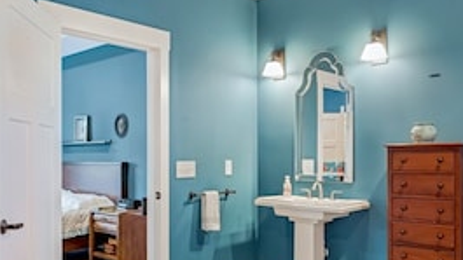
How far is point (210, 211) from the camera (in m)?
3.98
